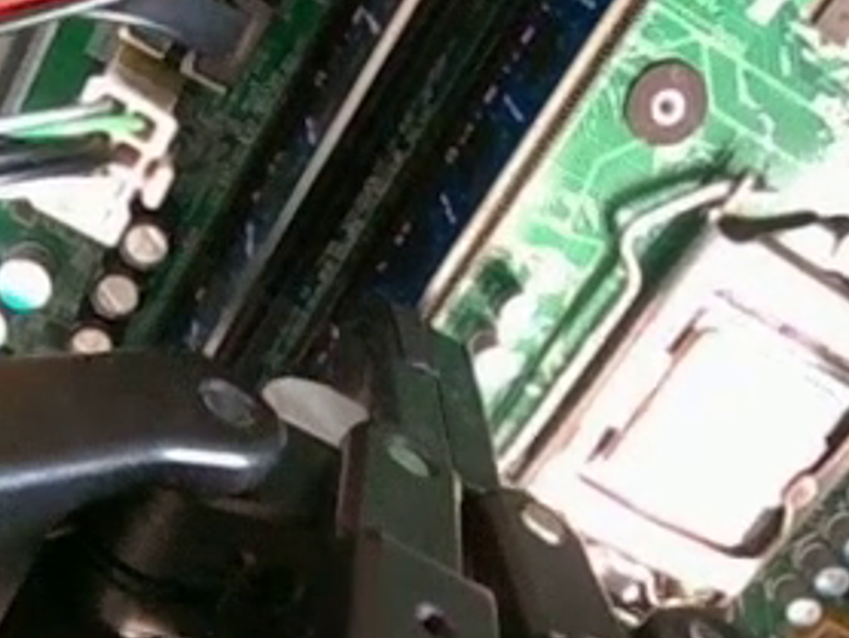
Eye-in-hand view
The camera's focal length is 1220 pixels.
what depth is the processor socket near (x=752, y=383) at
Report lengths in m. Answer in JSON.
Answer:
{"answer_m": 0.188}
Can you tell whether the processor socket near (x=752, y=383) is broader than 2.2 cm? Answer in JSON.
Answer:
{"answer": true}
